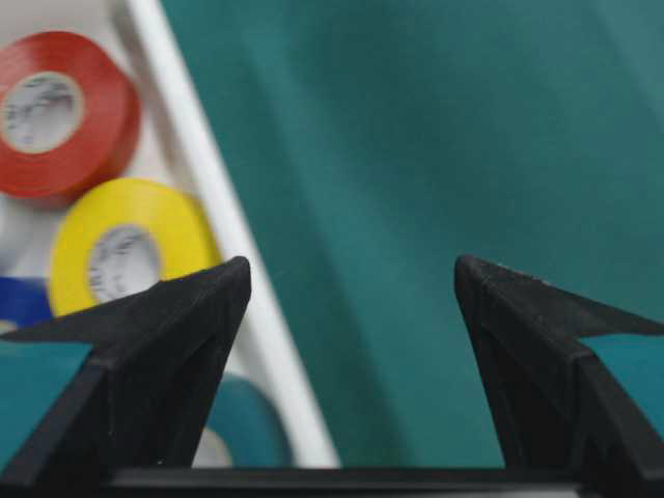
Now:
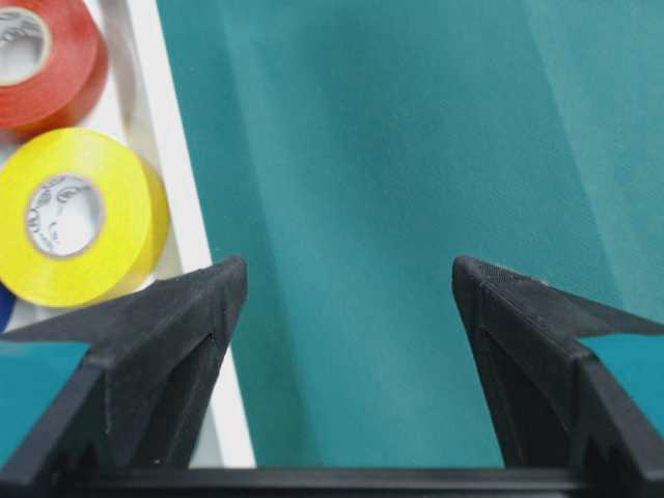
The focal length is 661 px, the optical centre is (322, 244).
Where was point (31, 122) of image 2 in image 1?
[75, 182]
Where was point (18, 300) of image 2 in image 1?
hidden
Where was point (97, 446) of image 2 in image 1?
on the gripper
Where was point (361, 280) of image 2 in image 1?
[433, 282]
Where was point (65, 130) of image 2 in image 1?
[110, 182]
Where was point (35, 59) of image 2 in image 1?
[70, 118]
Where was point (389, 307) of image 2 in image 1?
hidden
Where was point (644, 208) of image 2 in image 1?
out of view
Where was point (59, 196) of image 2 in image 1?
[117, 249]
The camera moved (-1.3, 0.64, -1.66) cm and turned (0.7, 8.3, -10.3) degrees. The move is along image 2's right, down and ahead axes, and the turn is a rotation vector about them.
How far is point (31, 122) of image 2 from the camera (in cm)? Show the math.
Match in image 1: (75, 182)
Lens distortion: small
Without the rotation = (75, 182) rotated by (-0.7, -8.3, 10.3) degrees = (-24, 131)
Disparity in x = -24 - 31 = -55 px
Pixels from centre = -24 - 322 = -346 px
Depth = (focal length * move right - pixels from centre * move ahead) / disparity = (661 * (-1.3) - (-346) * (-1.66)) / (-55) = (-859.3 - 574.36) / (-55) = -1433.66 / (-55) = 26.1 cm
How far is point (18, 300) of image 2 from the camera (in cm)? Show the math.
Match in image 1: hidden, so can't triangulate
Depth by eye ~ 28.9 cm
